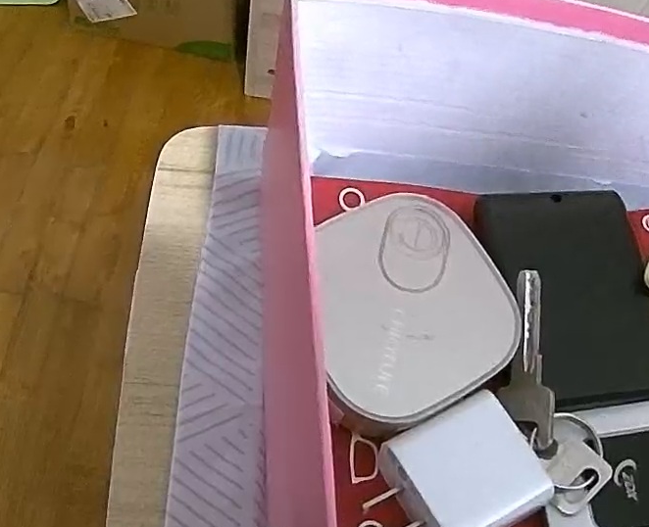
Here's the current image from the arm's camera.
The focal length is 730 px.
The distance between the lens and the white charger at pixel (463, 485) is 218 mm.
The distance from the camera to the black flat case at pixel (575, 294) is 260 mm.
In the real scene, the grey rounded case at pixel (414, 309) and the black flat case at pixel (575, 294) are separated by 66 mm, point to point.
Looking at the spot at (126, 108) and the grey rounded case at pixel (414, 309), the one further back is the spot at (126, 108).
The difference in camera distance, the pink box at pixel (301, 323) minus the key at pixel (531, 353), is -88 mm.
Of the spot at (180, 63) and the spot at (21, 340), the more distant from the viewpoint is the spot at (180, 63).
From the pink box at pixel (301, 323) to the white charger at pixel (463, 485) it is 97 mm.
